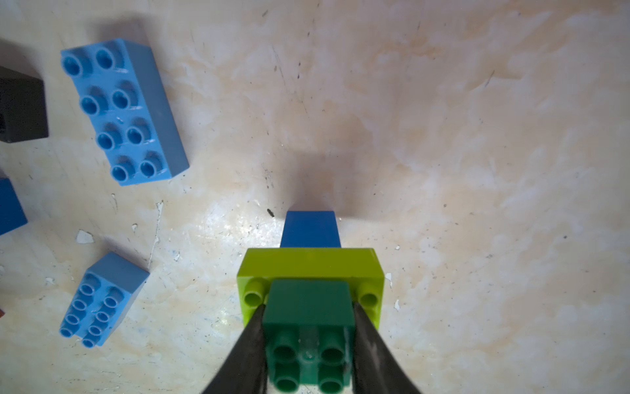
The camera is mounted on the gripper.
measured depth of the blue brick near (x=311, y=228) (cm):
13
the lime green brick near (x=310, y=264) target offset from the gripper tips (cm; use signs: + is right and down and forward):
(0, -2, 0)
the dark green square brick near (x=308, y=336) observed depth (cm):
7
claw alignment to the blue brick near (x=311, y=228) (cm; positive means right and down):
(0, -1)
